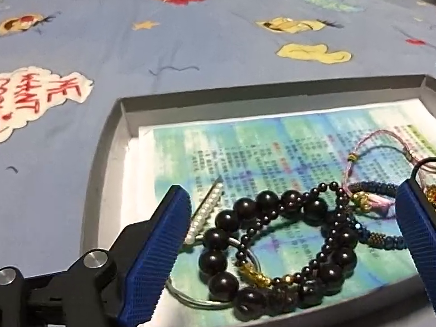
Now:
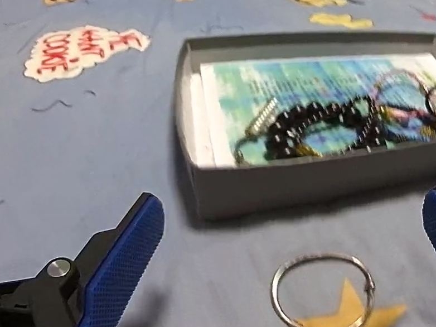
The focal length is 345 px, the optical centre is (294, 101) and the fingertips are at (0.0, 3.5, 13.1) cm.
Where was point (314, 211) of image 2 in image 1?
out of view
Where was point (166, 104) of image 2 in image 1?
[84, 194]
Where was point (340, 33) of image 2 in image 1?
[309, 82]
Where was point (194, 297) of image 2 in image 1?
out of view
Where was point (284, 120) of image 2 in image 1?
[225, 224]
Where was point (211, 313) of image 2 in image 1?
out of view
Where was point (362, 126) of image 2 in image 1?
[328, 226]
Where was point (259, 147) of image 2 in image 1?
[194, 261]
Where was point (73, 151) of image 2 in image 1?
out of view
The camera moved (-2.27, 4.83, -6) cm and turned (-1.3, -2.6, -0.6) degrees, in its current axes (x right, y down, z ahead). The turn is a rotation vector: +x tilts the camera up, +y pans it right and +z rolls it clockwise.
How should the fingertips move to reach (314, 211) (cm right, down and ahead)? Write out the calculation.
In image 1: out of view, so can't triangulate
Depth ≈ 18.1 cm
Right of the camera ≈ 1.1 cm
Down from the camera ≈ 6.0 cm
Offset = (right, down, depth) - fingertips = (1.1, 6.0, 18.1) - (0.0, 3.5, 13.1) = (1.1, 2.5, 5.0) cm
Between the fingers? no
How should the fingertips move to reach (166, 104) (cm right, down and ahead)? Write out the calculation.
In image 1: (84, 194)
Lens distortion: too large to triangulate
Depth ≈ 26.4 cm
Right of the camera ≈ -10.3 cm
Down from the camera ≈ 0.2 cm
Offset = (right, down, depth) - fingertips = (-10.3, 0.2, 26.4) - (0.0, 3.5, 13.1) = (-10.3, -3.3, 13.3) cm
Between the fingers? no
